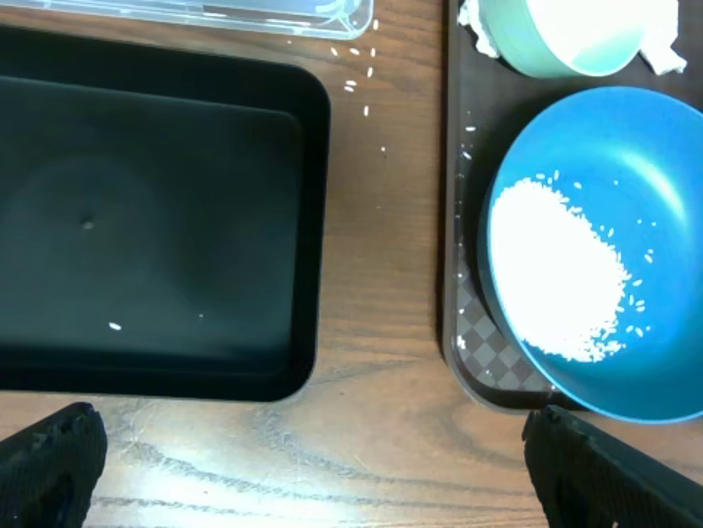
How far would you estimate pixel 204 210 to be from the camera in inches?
10.98

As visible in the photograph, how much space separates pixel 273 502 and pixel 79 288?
0.165m

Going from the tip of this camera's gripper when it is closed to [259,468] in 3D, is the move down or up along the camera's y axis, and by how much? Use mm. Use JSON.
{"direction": "down", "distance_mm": 84}

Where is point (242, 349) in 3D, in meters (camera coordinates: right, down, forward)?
(-0.064, 0.050, 0.274)

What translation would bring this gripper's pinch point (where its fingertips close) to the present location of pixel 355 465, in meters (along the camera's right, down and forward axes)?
(0.010, 0.086, 0.190)

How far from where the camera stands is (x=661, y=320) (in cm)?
33.9

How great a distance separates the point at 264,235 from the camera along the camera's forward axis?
286 millimetres

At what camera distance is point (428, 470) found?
0.967ft

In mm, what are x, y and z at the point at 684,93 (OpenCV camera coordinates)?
(250, -129, 376)

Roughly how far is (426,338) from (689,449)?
0.203 meters

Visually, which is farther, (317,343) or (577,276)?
(577,276)

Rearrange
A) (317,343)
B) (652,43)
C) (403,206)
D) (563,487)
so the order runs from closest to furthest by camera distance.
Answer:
(563,487), (317,343), (403,206), (652,43)

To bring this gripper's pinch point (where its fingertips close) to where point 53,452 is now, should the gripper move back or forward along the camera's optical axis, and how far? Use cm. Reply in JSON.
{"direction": "back", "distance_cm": 2.1}

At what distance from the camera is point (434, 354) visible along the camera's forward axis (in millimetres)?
305

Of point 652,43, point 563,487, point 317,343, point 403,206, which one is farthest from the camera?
point 652,43

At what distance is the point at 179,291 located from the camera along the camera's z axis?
269 millimetres

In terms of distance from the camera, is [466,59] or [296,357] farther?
[466,59]

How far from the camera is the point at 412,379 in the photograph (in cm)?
29.9

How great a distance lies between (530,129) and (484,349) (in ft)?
0.450

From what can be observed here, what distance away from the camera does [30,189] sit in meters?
0.256

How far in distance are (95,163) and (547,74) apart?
0.288 m

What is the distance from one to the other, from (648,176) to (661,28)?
0.123m

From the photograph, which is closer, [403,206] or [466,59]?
[403,206]

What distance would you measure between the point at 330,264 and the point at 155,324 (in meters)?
0.109

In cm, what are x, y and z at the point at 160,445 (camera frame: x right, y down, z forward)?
(-10.8, 10.2, 25.9)

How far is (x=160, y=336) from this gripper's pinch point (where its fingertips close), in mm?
197

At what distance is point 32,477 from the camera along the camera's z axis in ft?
0.225
